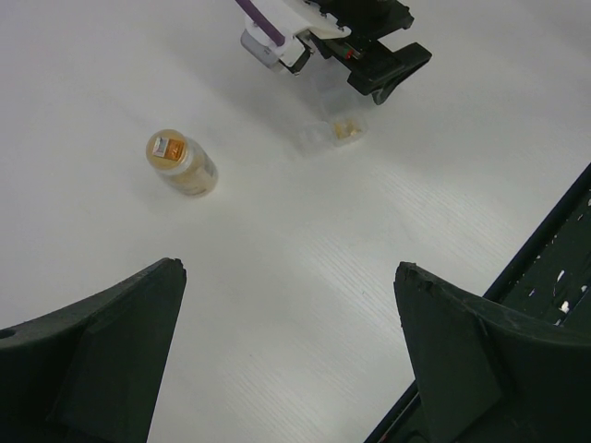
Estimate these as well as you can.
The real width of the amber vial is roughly 4.6 cm.
